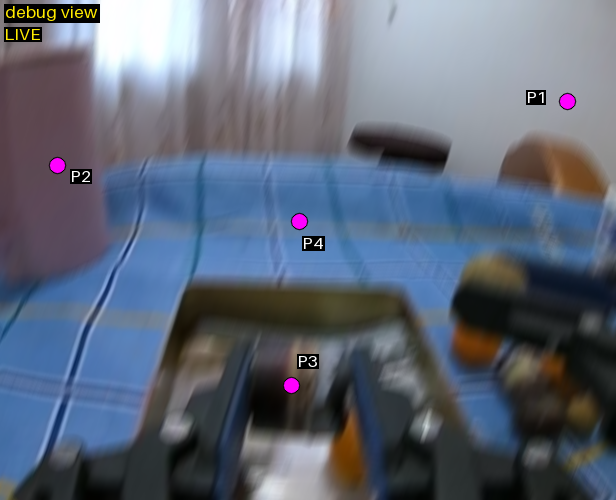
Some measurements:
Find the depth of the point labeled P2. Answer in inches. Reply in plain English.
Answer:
It's 10.9 inches away.
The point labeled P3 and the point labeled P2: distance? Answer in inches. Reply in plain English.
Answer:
About 11.8 inches.
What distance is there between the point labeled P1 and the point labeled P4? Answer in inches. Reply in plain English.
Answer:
Roughly 99.5 inches.
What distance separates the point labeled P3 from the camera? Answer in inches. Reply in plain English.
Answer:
Somewhere near 4.2 inches.
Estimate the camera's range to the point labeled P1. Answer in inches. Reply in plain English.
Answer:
Estimated at 77.0 inches.
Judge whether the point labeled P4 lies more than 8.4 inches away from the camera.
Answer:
Yes
